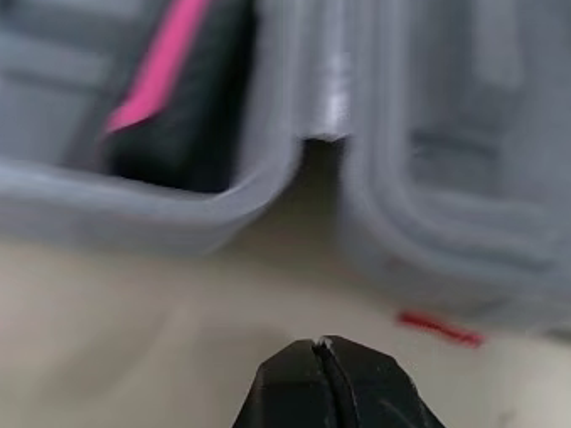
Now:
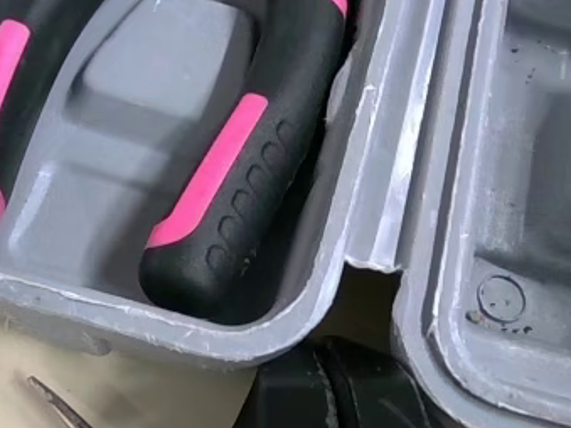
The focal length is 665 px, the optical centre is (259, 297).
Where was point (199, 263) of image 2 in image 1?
moved
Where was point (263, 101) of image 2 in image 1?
moved
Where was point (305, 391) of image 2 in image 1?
on the gripper
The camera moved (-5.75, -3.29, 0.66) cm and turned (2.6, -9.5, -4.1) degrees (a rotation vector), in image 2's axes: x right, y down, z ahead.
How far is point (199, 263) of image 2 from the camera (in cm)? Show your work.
Match in image 1: it moved, so can't triangulate
Depth by eye ~ 8.0 cm
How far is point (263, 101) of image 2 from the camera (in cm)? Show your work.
Match in image 1: it moved, so can't triangulate
Depth by eye ~ 9.0 cm
